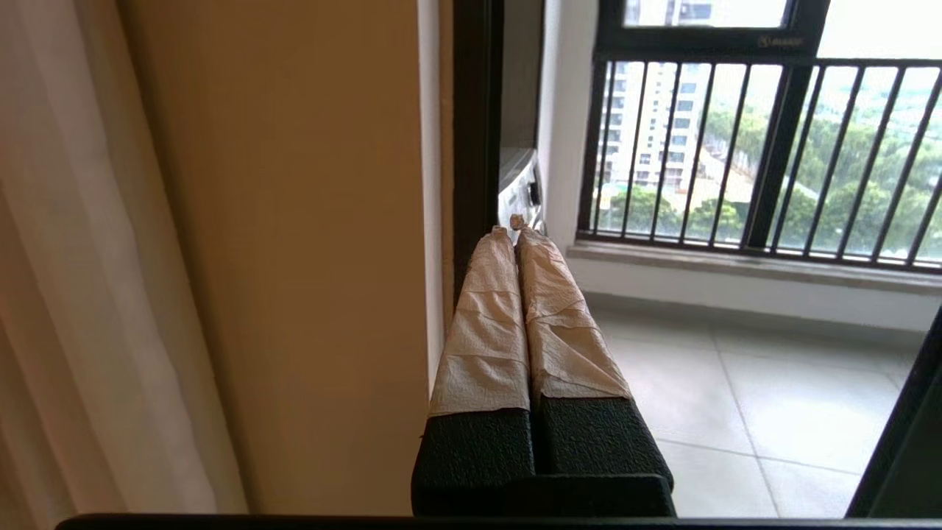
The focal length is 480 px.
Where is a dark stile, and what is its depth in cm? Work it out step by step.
Pixel: (858, 78)
Edge pixels: (805, 254), (861, 68)
Size in pixels = sqrt((861 - 805)^2 + (254 - 68)^2) = 194 px
Actual size: about 85.9 cm
Distance from the camera = focal length * actual size / size in pixels = 480 * 85.9 / 194 = 212.5 cm
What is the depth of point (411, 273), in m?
0.49
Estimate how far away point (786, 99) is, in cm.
213.1
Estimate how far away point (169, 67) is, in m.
0.47
